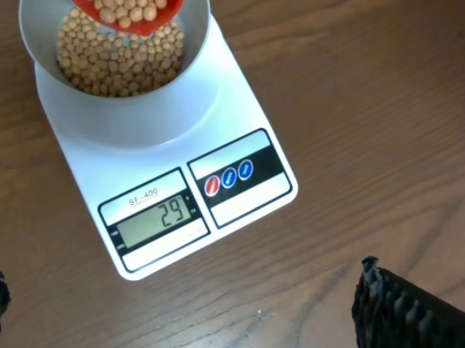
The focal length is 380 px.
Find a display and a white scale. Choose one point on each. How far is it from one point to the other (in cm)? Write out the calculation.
Display: pixel (165, 214), depth ≈ 27.9 cm
White scale: pixel (175, 191), depth ≈ 28.1 cm
Offset across the image ≈ 1.9 cm
Depth offset = 28.1 - 27.9 = 0.2 cm
Straight-line distance = √(offset across the image² + depth offset²) = √(1.9² + 0.2²) = 1.9 cm
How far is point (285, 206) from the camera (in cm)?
30.6
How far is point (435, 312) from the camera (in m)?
0.071
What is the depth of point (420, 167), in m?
0.322
